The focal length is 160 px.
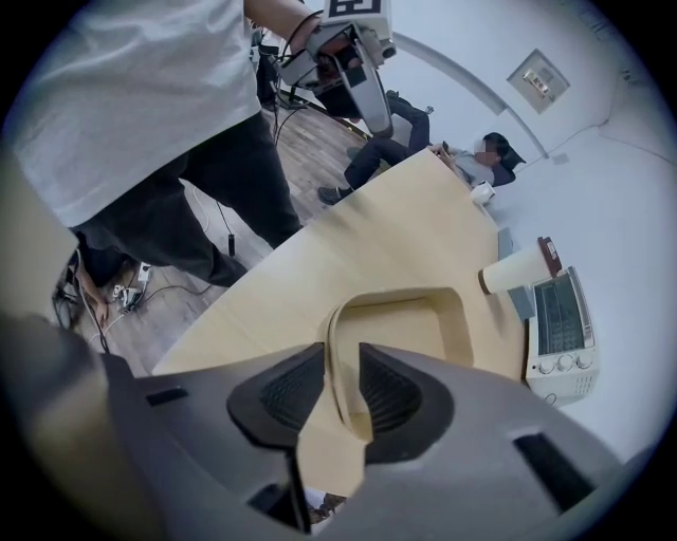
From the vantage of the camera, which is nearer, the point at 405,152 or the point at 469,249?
the point at 469,249

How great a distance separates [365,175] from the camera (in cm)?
115.8

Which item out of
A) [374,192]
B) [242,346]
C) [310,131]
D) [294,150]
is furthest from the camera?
[310,131]

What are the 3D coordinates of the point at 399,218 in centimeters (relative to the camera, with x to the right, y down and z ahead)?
(10.8, -8.8, 28.0)

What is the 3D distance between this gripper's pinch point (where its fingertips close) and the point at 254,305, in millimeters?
92

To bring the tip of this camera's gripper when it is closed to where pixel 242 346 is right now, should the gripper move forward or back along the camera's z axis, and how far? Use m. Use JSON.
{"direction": "forward", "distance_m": 0.024}

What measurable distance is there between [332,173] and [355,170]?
38.7 cm

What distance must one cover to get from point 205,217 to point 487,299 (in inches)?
60.10

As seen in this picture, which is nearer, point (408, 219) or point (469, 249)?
point (408, 219)

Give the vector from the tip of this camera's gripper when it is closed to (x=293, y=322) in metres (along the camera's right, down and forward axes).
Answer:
(-0.042, 0.006, 0.049)

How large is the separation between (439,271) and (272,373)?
299mm

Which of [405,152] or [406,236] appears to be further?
[405,152]

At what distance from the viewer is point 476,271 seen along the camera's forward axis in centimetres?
32.9

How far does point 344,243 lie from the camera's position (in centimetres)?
21.5

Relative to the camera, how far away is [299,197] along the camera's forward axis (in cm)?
121.0

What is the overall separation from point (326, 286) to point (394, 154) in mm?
1195

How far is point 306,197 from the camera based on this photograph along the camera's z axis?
1232 millimetres

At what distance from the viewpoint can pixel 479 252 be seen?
0.377 meters

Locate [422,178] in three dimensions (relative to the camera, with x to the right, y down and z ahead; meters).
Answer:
(0.238, -0.255, 0.403)

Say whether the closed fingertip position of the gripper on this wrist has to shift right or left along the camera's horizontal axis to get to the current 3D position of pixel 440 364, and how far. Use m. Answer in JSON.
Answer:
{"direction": "right", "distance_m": 0.051}

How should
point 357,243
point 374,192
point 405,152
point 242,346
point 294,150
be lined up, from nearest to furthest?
point 242,346 < point 357,243 < point 374,192 < point 405,152 < point 294,150

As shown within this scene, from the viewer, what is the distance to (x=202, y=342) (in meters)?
0.117

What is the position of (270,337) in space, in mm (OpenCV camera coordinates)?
(-70, 71, 142)

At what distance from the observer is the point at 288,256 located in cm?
18.2

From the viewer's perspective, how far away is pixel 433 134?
147.7 centimetres

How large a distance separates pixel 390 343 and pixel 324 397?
0.096 meters

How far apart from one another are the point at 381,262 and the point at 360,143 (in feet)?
7.789
